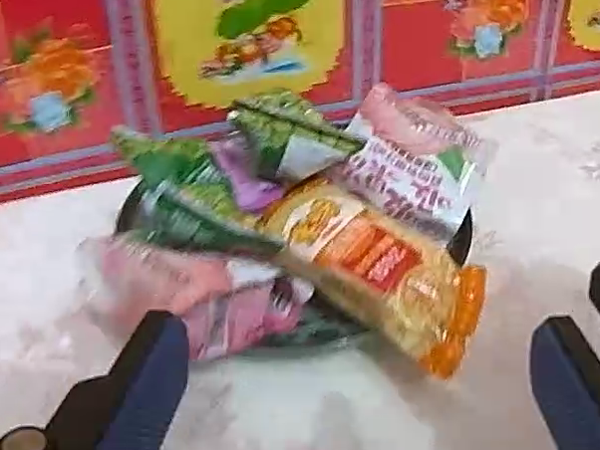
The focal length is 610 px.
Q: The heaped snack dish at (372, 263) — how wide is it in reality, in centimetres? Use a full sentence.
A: For the heaped snack dish at (372, 263), the width is 4.2 centimetres.
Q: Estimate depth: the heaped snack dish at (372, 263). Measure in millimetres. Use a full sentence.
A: Seen from the camera, the heaped snack dish at (372, 263) lies at a depth of 234 millimetres.
